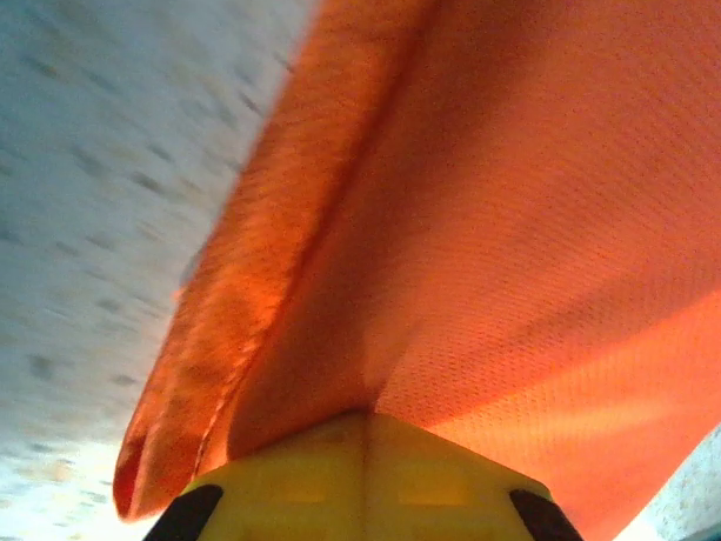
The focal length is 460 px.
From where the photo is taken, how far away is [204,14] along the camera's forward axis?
0.194 ft

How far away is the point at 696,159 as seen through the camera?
8.6 centimetres

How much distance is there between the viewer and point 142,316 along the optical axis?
0.076 metres

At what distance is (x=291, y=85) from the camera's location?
0.067 m

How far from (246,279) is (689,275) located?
0.096 meters

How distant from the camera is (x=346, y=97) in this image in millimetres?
69

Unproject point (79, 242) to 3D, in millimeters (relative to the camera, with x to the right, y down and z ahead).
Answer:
(-41, -4, 67)

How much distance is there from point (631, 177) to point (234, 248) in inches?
2.88

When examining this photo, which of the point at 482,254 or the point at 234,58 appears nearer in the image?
the point at 234,58

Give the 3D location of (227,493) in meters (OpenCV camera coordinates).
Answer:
(-0.018, 0.030, 0.061)

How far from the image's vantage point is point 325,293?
0.254ft

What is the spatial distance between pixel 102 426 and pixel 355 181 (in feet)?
0.210

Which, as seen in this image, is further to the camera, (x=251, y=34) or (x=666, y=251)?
(x=666, y=251)

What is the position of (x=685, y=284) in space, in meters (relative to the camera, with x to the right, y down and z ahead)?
(0.073, 0.003, 0.103)

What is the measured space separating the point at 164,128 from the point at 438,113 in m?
0.040

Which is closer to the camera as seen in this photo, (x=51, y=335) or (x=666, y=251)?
(x=51, y=335)

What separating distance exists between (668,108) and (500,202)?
34mm

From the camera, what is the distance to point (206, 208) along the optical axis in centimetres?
7.1

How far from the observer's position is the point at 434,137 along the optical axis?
71 millimetres

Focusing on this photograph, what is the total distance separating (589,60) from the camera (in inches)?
2.83

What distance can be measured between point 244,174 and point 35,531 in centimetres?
8.2
